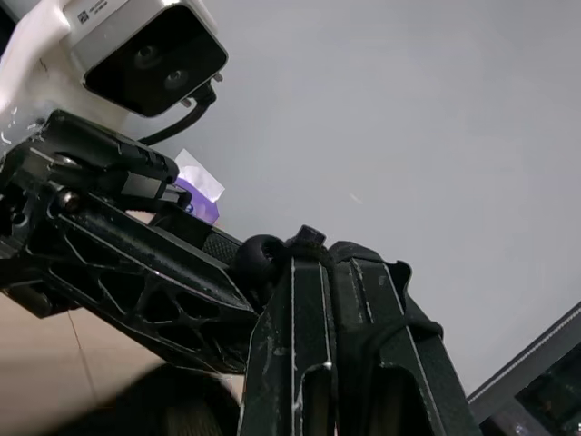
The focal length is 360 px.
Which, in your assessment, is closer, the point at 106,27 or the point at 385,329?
the point at 385,329

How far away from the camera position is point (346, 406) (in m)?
0.06

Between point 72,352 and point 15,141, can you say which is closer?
point 15,141

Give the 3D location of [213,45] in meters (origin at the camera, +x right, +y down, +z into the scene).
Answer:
(-0.025, -0.059, 0.121)

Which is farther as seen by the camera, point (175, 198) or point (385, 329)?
point (175, 198)

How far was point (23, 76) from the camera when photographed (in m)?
0.10

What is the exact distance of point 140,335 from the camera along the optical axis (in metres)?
0.10

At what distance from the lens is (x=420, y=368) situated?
5.9cm

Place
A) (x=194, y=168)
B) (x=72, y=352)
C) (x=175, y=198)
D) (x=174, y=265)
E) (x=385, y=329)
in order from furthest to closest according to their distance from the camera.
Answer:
(x=194, y=168) > (x=72, y=352) > (x=175, y=198) > (x=174, y=265) > (x=385, y=329)

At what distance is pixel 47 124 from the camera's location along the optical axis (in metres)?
0.10

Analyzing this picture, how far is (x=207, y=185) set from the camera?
69.1cm

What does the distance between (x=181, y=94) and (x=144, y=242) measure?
2.69 inches

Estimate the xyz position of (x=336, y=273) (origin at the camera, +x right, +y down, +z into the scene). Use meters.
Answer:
(0.011, 0.012, 0.079)

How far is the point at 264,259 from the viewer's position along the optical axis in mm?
85

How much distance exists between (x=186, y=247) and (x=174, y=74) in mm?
67

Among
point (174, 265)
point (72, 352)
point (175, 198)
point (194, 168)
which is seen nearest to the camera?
point (174, 265)

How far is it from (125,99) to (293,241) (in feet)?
0.26

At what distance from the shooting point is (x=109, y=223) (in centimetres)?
9.5

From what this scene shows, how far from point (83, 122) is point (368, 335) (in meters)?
0.10

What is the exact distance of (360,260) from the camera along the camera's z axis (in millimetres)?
84

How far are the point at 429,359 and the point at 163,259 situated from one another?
0.06 meters

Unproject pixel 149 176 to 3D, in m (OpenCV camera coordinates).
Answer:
(-0.049, -0.015, 0.128)
